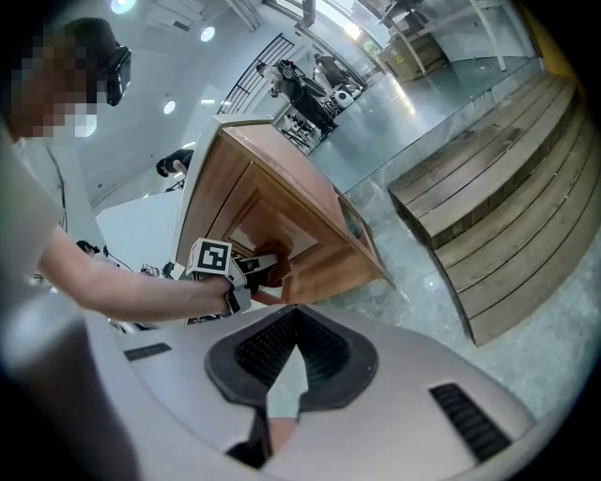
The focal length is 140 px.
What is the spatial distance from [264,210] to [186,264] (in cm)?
44.7

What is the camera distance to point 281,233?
0.320 m

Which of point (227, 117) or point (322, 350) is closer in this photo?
point (322, 350)

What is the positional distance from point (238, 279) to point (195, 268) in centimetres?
8.3

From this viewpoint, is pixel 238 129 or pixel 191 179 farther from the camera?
pixel 191 179

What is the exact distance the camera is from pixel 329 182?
20.06 inches

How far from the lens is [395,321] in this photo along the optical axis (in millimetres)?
417

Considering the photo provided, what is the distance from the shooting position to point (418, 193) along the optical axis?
1.364ft

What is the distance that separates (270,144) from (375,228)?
667mm

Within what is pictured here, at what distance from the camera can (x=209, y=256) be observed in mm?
236

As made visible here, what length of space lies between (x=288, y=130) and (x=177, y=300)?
4.491 metres

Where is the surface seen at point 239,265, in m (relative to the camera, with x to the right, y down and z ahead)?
(-0.124, 0.057, 0.277)

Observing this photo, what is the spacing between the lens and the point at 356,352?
5.1 cm

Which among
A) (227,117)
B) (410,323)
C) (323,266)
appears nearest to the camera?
(227,117)

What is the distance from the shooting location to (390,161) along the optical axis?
49.6cm

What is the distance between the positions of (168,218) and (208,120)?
4.682 metres

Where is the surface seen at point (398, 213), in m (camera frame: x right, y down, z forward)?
(0.513, -0.125, 0.645)

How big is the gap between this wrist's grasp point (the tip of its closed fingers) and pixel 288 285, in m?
0.746

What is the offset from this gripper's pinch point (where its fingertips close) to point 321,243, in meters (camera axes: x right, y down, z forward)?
(0.058, -0.039, 0.222)

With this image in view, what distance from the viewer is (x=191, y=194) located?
0.251 metres

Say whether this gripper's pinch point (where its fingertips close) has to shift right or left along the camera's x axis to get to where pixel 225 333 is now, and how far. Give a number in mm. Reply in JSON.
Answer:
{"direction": "left", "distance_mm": 33}

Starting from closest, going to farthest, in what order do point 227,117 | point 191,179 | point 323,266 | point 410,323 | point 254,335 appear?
point 254,335, point 227,117, point 191,179, point 410,323, point 323,266

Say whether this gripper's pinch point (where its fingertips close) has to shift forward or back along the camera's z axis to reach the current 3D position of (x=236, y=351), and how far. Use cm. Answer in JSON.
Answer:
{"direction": "back", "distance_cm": 5.6}

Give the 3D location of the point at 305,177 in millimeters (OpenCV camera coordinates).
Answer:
(13, -143, 318)

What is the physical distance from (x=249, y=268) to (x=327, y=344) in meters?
0.254

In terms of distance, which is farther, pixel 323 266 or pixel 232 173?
pixel 323 266

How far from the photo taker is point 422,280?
0.421 metres
